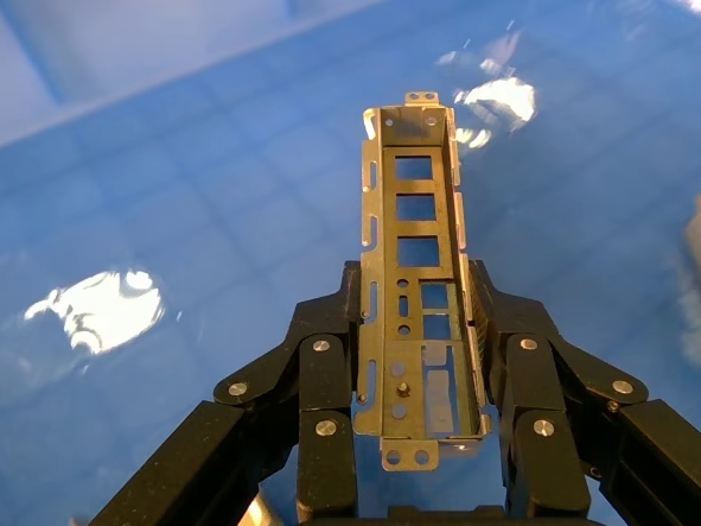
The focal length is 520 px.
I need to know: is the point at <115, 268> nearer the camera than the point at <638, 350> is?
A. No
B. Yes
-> A. No
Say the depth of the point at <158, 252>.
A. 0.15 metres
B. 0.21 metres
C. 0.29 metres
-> B. 0.21 metres
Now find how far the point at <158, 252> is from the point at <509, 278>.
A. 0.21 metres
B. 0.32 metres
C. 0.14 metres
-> C. 0.14 metres
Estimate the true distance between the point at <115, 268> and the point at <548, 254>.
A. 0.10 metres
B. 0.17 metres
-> B. 0.17 metres
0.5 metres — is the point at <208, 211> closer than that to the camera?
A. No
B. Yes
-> B. Yes
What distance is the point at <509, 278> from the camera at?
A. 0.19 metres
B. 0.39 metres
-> A. 0.19 metres
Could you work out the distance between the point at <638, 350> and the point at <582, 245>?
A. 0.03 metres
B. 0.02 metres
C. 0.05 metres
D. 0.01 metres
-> C. 0.05 metres
